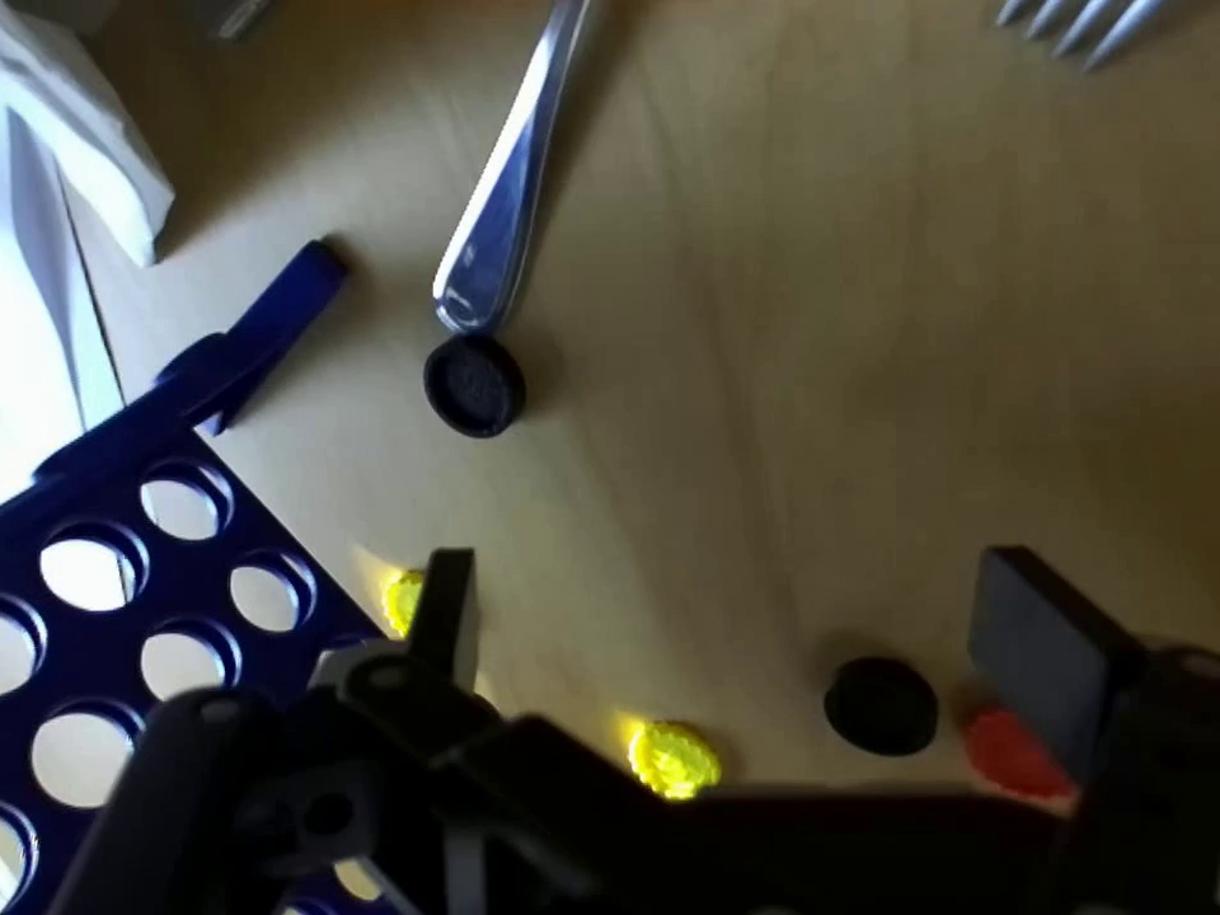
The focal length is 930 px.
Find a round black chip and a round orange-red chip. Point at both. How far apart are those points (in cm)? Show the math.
Round black chip: pixel (474, 385), depth ≈ 27.3 cm
Round orange-red chip: pixel (1016, 755), depth ≈ 25.5 cm
Difference in the image plane ≈ 18.1 cm
Depth difference = 27.3 - 25.5 = 1.8 cm
Straight-line distance = √(difference in the image plane² + depth difference²) = √(18.1² + 1.8²) = 18.2 cm
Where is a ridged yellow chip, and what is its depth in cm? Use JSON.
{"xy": [674, 760], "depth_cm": 32.1}
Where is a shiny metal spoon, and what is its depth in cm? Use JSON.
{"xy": [514, 198], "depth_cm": 23.8}
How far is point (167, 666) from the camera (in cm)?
25.2
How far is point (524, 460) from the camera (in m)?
0.288
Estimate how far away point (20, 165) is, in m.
0.318
